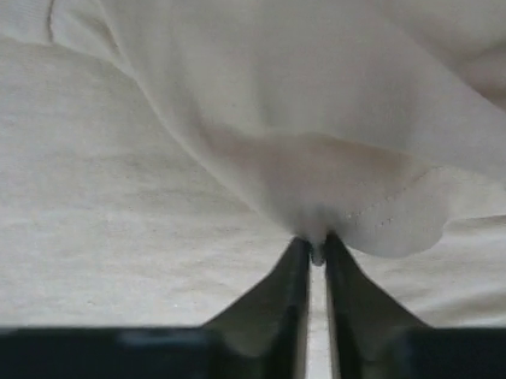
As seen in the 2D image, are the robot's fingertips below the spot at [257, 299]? No.
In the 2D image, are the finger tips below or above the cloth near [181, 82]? In the 2D image, the finger tips are below the cloth near [181, 82].
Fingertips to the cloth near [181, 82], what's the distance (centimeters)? The gap is 6.5 centimeters.
